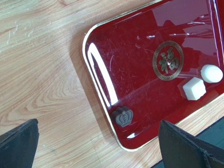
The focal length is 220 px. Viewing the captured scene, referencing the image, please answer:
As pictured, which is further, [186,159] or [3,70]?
[3,70]

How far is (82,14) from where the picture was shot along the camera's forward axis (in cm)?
24.7

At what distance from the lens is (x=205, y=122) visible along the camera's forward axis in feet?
1.201

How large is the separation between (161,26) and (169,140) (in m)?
0.205

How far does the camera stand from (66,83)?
0.248m

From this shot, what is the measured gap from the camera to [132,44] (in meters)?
0.279

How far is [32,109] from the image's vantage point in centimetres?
23.4

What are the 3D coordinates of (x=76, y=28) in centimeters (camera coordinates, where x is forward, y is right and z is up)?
(24.6, -4.0, 6.3)

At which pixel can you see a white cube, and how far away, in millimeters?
(193, 88), 315 millimeters

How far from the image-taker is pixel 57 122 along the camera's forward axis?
0.249m

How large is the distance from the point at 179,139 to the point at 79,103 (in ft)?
0.543

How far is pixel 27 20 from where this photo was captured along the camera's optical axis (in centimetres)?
22.1

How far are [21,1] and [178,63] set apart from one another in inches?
8.61

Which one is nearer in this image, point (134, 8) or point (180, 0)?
point (134, 8)

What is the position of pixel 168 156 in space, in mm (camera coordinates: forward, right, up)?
(128, 33, -44)

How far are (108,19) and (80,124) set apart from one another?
0.415 ft

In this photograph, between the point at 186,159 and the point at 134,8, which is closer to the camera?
the point at 186,159

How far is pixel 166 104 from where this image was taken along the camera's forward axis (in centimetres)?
31.8
